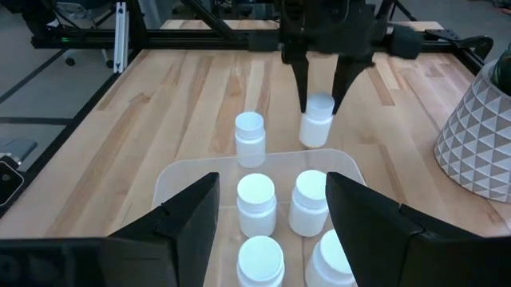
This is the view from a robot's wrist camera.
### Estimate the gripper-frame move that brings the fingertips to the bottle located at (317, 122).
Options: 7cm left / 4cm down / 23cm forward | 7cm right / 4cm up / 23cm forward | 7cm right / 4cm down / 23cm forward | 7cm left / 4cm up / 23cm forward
7cm right / 4cm down / 23cm forward

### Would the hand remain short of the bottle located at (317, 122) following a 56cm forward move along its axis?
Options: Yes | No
No

